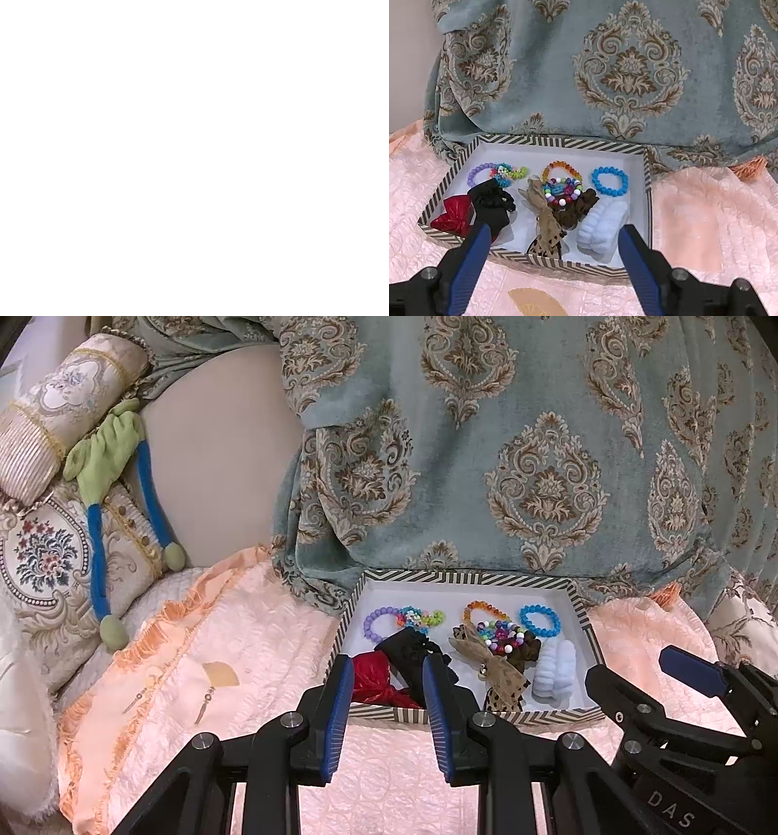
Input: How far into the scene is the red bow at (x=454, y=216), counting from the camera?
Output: It's roughly 297mm from the lens.
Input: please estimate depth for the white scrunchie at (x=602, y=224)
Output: 277mm from the camera.
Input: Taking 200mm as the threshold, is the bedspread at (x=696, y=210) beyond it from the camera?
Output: Yes.
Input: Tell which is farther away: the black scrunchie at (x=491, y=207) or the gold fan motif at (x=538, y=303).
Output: The black scrunchie is the more distant one.
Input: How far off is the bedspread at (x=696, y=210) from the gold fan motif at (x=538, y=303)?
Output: Straight line: 268mm.
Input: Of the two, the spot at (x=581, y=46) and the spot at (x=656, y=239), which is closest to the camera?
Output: Pretty sure it's the spot at (x=656, y=239).
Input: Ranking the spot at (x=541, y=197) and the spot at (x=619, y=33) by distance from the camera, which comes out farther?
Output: the spot at (x=619, y=33)
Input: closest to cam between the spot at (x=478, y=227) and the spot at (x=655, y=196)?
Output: Pretty sure it's the spot at (x=478, y=227).
